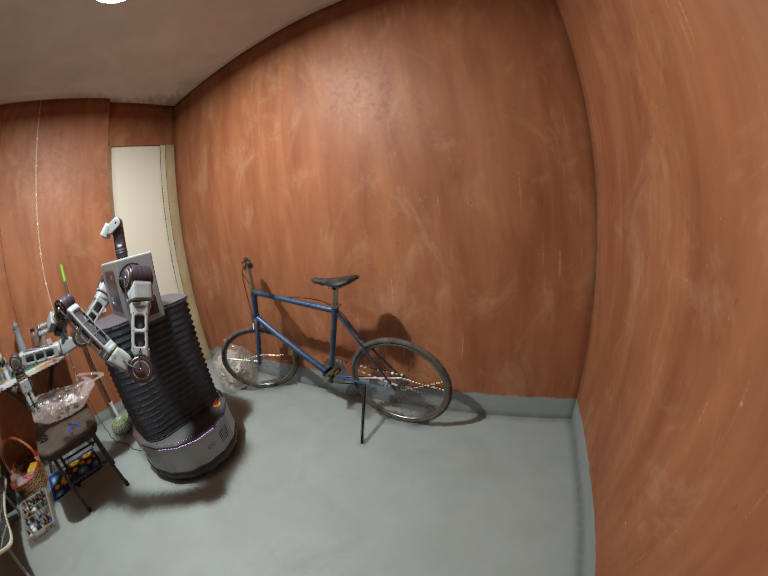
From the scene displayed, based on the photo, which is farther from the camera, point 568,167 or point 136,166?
point 136,166

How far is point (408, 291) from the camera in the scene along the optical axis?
4.784 feet

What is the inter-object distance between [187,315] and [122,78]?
5.955 feet

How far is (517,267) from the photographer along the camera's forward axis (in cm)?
121.2

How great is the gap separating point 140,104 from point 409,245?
8.364 ft

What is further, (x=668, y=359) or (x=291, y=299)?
(x=291, y=299)

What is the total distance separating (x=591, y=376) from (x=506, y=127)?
112.9 centimetres

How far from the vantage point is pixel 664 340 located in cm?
45.9

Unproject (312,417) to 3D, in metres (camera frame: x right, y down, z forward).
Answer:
(-0.420, 0.760, 1.603)

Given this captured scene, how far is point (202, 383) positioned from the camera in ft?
4.131

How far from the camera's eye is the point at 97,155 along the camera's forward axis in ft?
4.247

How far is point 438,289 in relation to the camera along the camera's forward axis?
1392 millimetres

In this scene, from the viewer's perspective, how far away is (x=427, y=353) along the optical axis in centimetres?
127.6

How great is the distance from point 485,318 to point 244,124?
6.085 feet

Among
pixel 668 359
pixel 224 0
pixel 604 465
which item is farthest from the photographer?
pixel 224 0

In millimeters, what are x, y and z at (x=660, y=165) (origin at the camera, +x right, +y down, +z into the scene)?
(635, -281, 431)

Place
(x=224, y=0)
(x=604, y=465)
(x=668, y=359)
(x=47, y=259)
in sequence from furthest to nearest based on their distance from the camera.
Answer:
1. (x=47, y=259)
2. (x=224, y=0)
3. (x=604, y=465)
4. (x=668, y=359)

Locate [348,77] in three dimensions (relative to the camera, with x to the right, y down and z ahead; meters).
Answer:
(-0.182, -1.077, 1.255)

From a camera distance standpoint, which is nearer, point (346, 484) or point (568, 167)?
point (568, 167)

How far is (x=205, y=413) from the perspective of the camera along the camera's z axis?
1236 mm

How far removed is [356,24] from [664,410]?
1.972 meters

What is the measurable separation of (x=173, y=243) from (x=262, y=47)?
1716 millimetres

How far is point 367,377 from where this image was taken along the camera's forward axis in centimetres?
152.3
